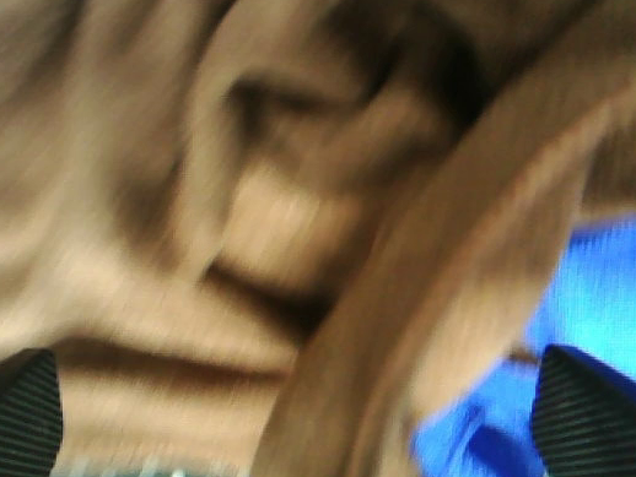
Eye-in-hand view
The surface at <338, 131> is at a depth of 5.9 inches.
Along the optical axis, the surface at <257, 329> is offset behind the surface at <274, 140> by 1.3 inches.
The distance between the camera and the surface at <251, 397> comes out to 8.0 inches.
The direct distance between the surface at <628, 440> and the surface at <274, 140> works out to 3.9 inches.
